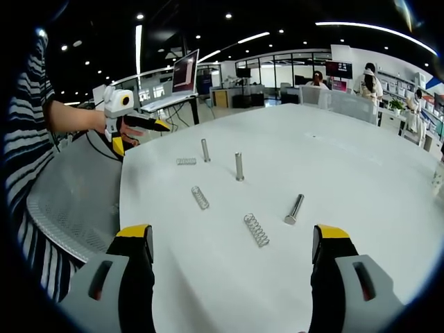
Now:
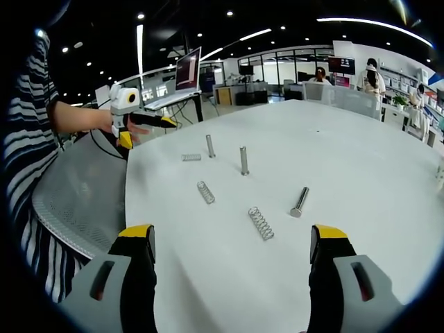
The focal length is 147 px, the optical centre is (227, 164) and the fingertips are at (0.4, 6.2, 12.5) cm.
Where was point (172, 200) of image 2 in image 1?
[166, 204]
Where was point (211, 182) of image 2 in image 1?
[206, 187]
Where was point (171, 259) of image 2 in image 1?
[169, 261]
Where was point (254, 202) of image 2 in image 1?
[250, 209]
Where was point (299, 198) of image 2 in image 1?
[294, 205]
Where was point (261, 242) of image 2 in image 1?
[257, 249]
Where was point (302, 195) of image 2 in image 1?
[296, 202]
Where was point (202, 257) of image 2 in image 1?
[198, 261]
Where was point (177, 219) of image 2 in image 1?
[171, 223]
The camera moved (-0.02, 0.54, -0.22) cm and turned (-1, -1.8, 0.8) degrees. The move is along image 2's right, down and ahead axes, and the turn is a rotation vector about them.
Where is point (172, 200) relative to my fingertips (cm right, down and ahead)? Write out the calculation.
In image 1: (166, 204)
Lens distortion: small
Without the rotation = (166, 204) rotated by (1, 1.8, -0.8) degrees = (172, 202)
Shift in y = 202 - 200 = 2 px, too small to triangulate
Depth by eye: about 25.5 cm
Right of the camera: about -10.2 cm
Down from the camera: about 6.6 cm
From the fingertips = (right, down, depth) - fingertips = (-10.2, 6.6, 25.5) - (0.4, 6.2, 12.5) = (-10.6, 0.4, 13.0) cm
Between the fingers? no
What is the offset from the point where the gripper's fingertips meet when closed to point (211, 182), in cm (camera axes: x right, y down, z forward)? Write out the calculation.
In image 1: (206, 187)
Lens distortion: small
Without the rotation = (206, 187) rotated by (1, 1.8, -0.8) degrees = (211, 185)
Shift in y = 185 - 182 = 3 px, too small to triangulate
Depth by eye: about 28.7 cm
Right of the camera: about -3.0 cm
Down from the camera: about 3.4 cm
From the fingertips = (right, down, depth) - fingertips = (-3.0, 3.4, 28.7) - (0.4, 6.2, 12.5) = (-3.4, -2.8, 16.2) cm
Between the fingers? no
